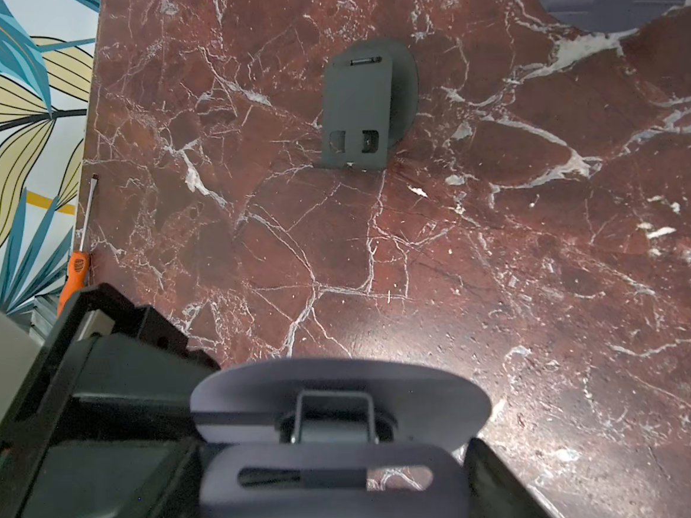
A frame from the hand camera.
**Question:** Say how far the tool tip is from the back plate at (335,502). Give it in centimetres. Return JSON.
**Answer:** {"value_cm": 1.2}

